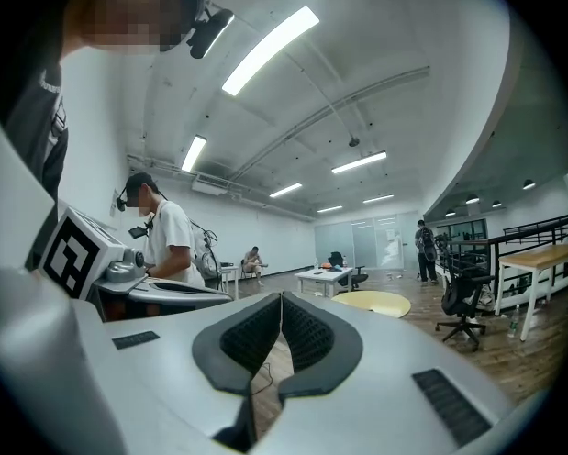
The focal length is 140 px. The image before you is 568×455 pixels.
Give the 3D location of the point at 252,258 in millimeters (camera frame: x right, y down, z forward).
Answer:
(-995, 985, 4311)

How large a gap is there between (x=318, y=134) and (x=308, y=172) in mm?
1765

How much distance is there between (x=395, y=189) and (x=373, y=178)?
1.527m

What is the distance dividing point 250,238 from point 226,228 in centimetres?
102.8

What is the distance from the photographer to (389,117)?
2.078 metres

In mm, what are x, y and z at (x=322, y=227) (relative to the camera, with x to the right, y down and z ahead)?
(2144, -22, 7552)

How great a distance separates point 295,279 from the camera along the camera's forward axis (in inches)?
194.36

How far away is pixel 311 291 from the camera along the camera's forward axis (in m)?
3.445

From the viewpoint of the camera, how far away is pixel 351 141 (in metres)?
2.020

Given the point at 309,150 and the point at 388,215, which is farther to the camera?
the point at 388,215

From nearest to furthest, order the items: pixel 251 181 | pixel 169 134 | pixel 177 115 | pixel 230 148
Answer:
pixel 177 115 → pixel 169 134 → pixel 230 148 → pixel 251 181

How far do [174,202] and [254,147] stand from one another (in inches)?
111.10

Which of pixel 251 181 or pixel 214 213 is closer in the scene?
pixel 214 213

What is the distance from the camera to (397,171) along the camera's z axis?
4173 mm

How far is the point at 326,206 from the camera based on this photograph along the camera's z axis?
24.326 feet

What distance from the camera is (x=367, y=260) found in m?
5.794

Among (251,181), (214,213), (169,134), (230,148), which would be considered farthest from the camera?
(251,181)

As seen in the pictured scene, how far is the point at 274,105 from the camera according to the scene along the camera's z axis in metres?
1.908

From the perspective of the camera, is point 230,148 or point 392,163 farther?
point 392,163

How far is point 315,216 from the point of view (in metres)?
7.563

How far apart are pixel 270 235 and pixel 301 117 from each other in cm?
444.8

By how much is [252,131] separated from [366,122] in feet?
8.188

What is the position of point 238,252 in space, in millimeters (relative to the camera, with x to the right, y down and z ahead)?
(-1622, 898, 4730)
